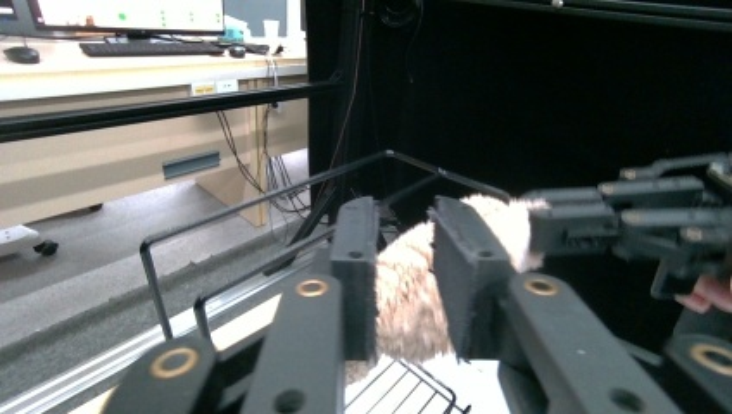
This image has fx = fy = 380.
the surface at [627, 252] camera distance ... 17.6 cm
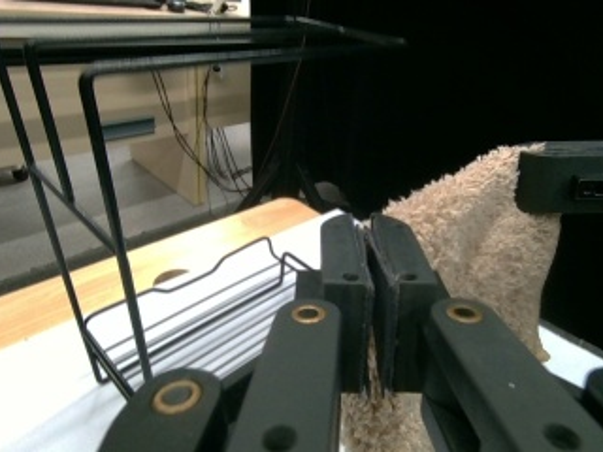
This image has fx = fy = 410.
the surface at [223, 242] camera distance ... 54.3 cm
